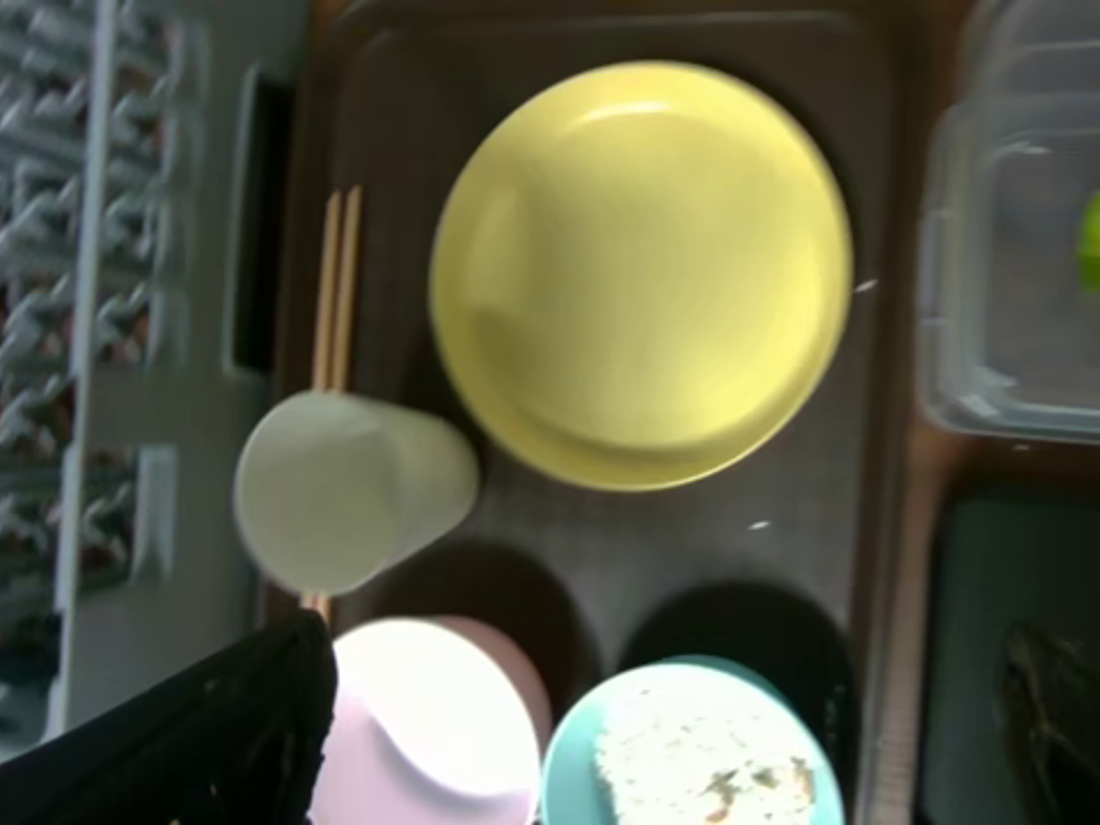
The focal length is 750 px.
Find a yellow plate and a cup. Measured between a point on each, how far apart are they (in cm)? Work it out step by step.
Yellow plate: at (645, 244), depth: about 33.9 cm
Cup: at (358, 468), depth: about 28.1 cm
Difference across the image: about 14.5 cm
Depth difference = 33.9 - 28.1 = 5.8 cm
Distance = sqrt(difference across the image^2 + depth difference^2) = sqrt(14.5^2 + 5.8^2) = 15.6 cm
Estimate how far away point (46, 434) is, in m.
0.406
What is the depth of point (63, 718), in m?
0.295
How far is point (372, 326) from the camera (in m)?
0.371
